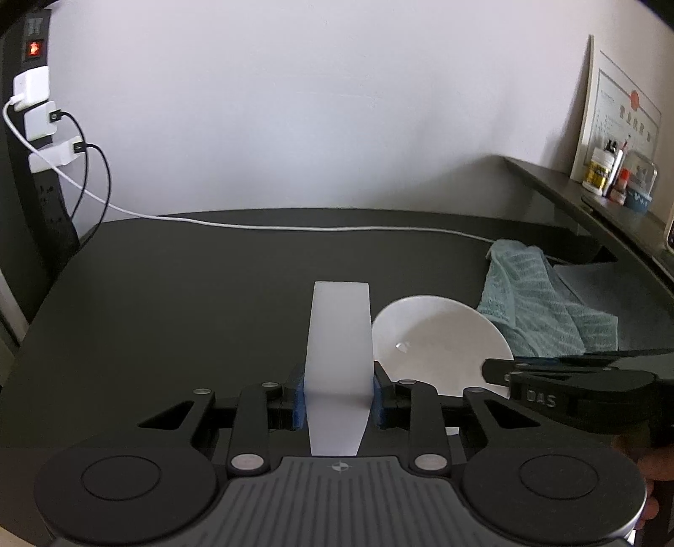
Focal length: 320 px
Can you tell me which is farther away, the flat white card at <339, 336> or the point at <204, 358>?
point at <204, 358>

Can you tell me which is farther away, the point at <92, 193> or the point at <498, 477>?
point at <92, 193>

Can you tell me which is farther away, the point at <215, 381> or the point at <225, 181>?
point at <225, 181>

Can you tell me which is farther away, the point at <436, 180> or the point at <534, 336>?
point at <436, 180>

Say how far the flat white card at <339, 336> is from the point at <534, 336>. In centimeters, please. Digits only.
27.8

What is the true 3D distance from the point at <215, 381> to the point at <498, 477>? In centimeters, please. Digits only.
22.5

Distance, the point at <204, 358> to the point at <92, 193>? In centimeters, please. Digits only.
39.3

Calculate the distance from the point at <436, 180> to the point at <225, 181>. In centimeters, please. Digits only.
34.0

